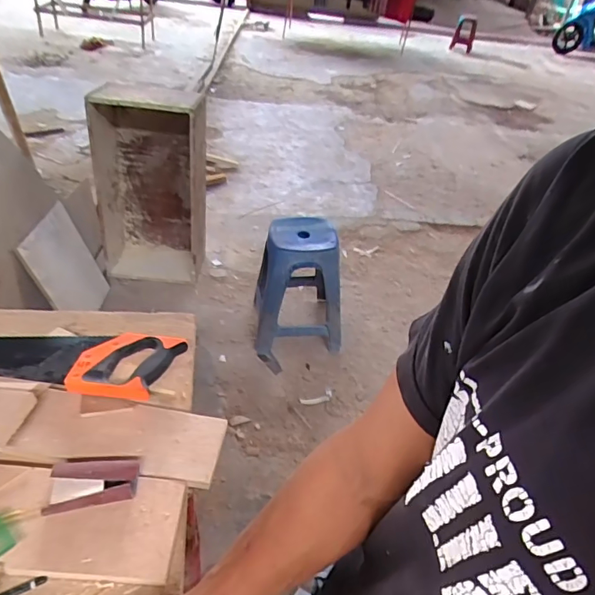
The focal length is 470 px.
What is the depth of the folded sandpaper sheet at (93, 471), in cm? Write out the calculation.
Edges: (41, 508), (136, 490)
Physical span ≈ 11.8 cm
Span in the image = √((136 − 41)² + (508 − 490)²) = 97 px
Distance = focal length × physical span ÷ span in the image = 470 × 11.8 ÷ 97 = 57.2 cm
